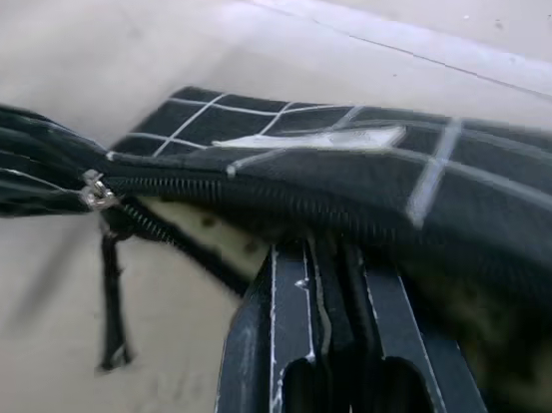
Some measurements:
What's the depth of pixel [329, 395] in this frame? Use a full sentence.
The camera sees pixel [329, 395] at a depth of 6 cm.
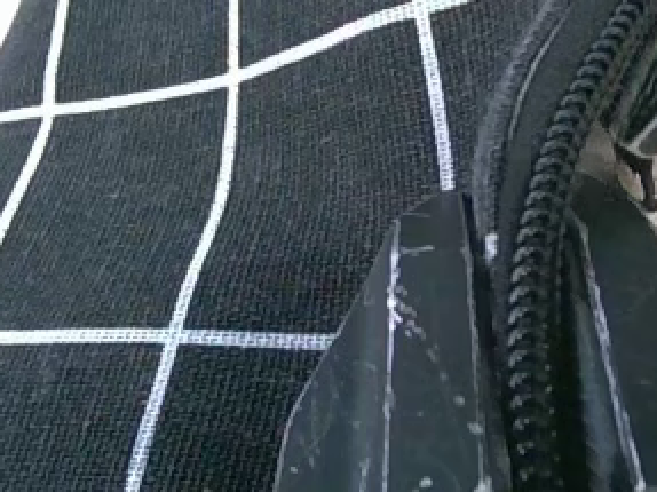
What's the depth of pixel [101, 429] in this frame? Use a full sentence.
The camera sees pixel [101, 429] at a depth of 12 cm.
